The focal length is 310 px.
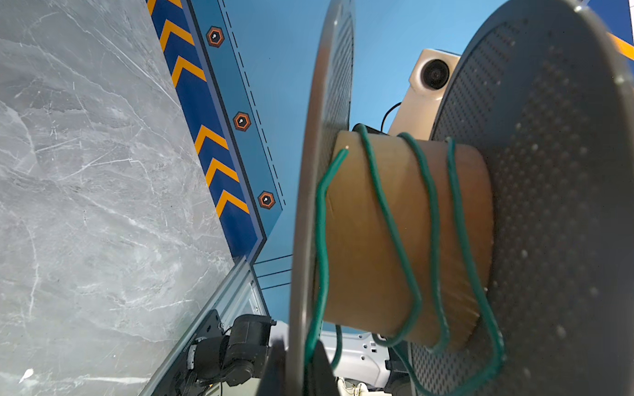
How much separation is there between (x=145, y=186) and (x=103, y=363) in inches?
10.05

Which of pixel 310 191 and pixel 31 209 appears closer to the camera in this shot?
pixel 310 191

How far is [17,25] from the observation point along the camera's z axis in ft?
1.159

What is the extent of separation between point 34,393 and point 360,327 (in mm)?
374

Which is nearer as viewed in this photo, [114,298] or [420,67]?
[420,67]

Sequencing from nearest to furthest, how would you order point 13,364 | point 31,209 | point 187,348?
point 13,364 < point 31,209 < point 187,348

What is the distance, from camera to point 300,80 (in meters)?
0.719

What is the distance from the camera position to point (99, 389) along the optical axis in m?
0.371

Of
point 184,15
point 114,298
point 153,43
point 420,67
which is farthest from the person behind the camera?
point 184,15

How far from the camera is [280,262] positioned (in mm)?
845

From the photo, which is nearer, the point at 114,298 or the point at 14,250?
the point at 14,250

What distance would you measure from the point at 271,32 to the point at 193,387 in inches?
26.96

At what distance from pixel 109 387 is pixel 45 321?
11.9 cm

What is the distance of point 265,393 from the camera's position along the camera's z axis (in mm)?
70

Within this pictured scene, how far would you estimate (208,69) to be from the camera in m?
0.732

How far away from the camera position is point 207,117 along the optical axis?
2.494 ft

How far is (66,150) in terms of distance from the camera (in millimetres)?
386

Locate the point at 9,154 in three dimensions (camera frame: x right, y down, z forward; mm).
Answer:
(-340, -45, 319)

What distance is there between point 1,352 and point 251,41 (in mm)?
661

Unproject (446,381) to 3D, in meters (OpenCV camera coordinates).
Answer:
(0.051, 0.068, 0.131)

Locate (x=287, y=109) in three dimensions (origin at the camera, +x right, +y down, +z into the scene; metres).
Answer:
(-0.073, -0.202, 0.739)

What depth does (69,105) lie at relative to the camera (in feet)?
1.325

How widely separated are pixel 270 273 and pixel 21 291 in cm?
58.5
